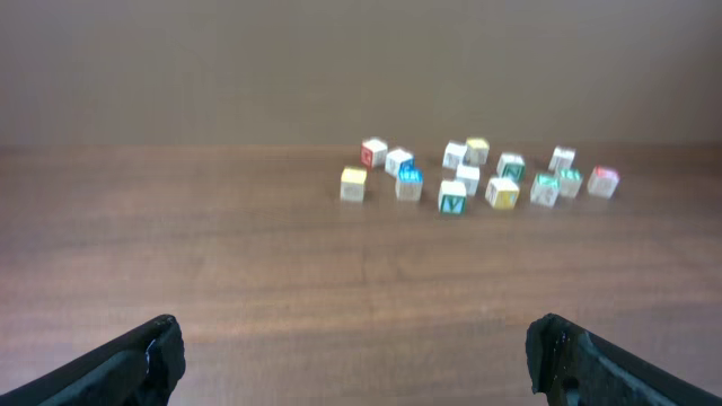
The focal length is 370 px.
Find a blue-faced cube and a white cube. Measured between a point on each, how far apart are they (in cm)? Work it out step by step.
Blue-faced cube: at (452, 192), depth ≈ 46.0 cm
White cube: at (467, 173), depth ≈ 50.4 cm
Gap in the image plane ≈ 4.2 cm
Depth gap = 50.4 - 46.0 = 4.4 cm
Total distance = √(gap in the image plane² + depth gap²) = √(4.2² + 4.4²) = 6.1 cm
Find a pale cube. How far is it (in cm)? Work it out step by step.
Position in the image: (545, 190)
Opposite edges: (541, 205), (549, 175)
Apparent size = √((549 - 541)² + (205 - 175)²) = 31 px
Real size ≈ 4.1 cm
Distance = focal length × real size / apparent size = 370 × 4.1 / 31 = 48.9 cm
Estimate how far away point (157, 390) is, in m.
0.084
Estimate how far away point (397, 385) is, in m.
0.270
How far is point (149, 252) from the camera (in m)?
0.375
